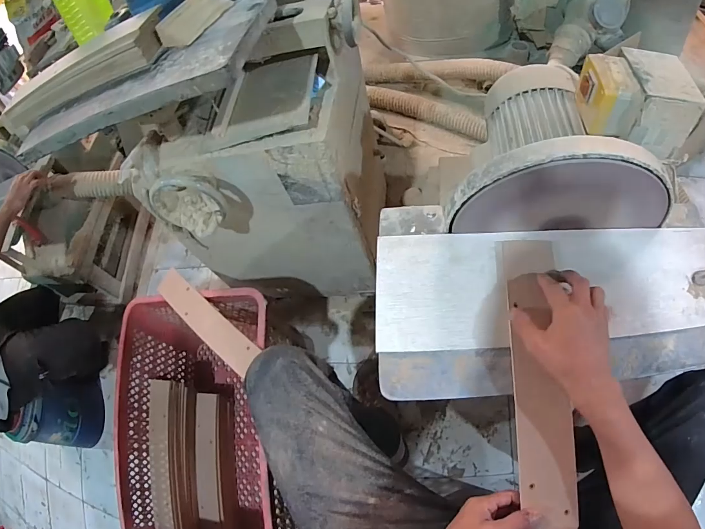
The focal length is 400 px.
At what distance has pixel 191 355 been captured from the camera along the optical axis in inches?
43.26

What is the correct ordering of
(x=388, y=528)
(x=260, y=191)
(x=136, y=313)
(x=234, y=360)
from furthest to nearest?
(x=136, y=313)
(x=234, y=360)
(x=260, y=191)
(x=388, y=528)

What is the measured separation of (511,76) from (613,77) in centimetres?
19.0

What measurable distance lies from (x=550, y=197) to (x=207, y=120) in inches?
22.36

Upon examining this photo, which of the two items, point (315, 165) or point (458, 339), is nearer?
point (458, 339)

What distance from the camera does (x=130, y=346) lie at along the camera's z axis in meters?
0.851

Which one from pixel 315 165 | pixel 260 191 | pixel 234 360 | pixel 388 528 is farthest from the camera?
pixel 234 360

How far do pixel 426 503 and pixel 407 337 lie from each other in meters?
0.220

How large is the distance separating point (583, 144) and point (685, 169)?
1169 mm

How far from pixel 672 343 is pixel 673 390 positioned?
0.303 ft

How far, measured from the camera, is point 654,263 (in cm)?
42.0

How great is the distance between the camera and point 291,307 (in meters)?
1.136

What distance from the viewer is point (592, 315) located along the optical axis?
367mm

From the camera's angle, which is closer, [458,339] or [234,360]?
[458,339]

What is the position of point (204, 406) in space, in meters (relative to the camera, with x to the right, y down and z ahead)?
(-0.417, 0.365, 0.966)

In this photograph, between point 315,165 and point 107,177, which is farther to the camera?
point 107,177

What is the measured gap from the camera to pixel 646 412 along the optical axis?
417 millimetres

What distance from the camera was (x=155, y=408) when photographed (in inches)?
34.35

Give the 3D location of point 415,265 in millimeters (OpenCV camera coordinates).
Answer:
(79, 1, 498)

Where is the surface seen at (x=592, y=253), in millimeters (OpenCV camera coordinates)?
(308, -15, 446)

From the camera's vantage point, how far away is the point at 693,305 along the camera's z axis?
0.381 meters

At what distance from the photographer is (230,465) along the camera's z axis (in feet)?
3.083

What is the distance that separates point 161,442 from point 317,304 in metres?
0.578
